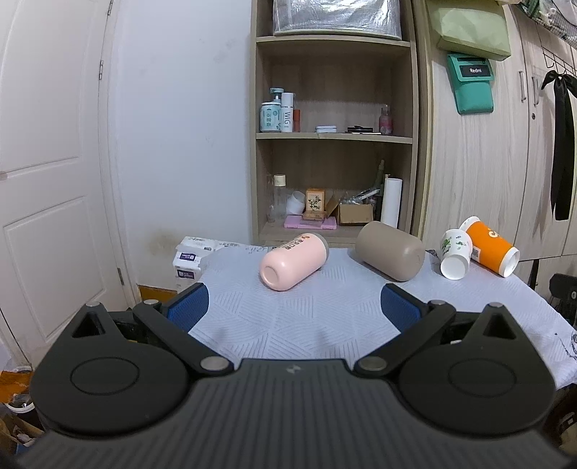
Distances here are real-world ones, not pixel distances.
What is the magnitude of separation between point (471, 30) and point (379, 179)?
65.9cm

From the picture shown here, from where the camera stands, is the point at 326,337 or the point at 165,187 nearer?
the point at 326,337

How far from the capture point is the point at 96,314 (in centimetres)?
7.3

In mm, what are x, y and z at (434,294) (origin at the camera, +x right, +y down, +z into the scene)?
(220, 111, 365)

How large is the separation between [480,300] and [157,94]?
139.8cm

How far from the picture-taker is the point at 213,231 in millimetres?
1255

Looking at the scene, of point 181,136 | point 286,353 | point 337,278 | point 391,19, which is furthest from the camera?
point 181,136

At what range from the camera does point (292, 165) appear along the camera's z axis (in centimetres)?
103.6

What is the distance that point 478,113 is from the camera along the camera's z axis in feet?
1.93

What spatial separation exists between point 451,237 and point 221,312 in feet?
1.33

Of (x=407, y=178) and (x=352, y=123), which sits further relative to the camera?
(x=352, y=123)

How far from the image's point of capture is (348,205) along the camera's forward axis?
90.1cm

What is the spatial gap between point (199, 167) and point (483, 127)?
1131 millimetres

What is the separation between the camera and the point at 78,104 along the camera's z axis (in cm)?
85.5

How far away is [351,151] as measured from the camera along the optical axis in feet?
3.27

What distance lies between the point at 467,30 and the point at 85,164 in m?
1.55

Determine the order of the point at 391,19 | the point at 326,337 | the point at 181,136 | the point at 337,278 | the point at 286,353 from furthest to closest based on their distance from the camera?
1. the point at 181,136
2. the point at 391,19
3. the point at 337,278
4. the point at 326,337
5. the point at 286,353

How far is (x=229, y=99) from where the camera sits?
1056 millimetres

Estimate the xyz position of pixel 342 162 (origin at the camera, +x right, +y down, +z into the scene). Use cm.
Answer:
(19.6, -23.4, 101.7)

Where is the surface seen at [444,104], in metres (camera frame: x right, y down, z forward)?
(0.421, -0.327, 0.602)

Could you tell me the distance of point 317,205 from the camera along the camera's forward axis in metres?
0.98

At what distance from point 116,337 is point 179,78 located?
1.29m

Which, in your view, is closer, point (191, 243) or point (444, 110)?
point (444, 110)
